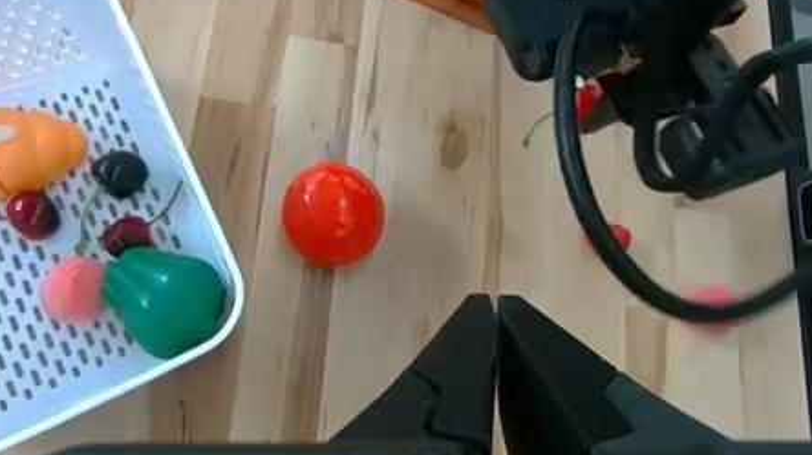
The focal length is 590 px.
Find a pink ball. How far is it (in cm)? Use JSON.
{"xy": [70, 289], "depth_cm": 27.4}
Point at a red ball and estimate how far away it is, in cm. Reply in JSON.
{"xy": [333, 207], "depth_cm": 30.7}
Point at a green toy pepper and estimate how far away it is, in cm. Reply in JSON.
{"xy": [163, 284], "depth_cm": 27.3}
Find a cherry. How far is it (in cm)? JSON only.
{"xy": [33, 214], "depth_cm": 28.8}
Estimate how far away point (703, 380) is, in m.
0.375
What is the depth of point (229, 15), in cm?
35.6
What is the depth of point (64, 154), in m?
0.296
